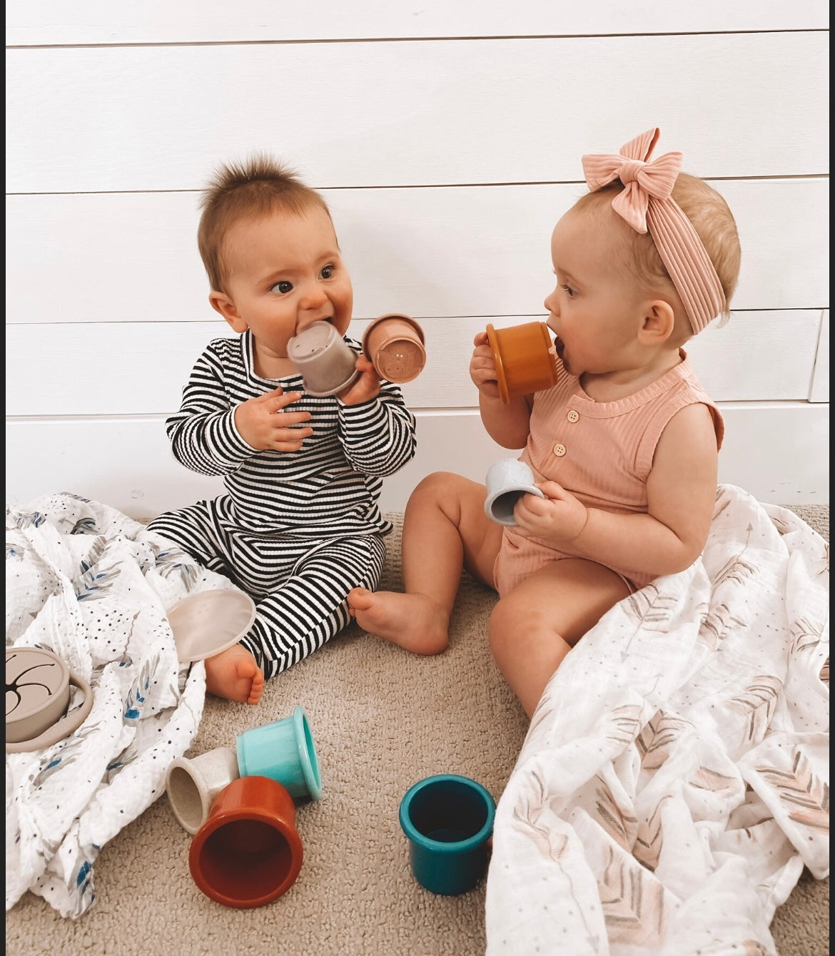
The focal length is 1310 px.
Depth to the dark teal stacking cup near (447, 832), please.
930 mm.
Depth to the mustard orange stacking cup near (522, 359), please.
1055 mm.
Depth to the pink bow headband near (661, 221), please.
981 mm.
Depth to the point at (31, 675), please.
1000 mm.
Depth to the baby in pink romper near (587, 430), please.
1076 mm.
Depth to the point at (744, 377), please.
1354 mm.
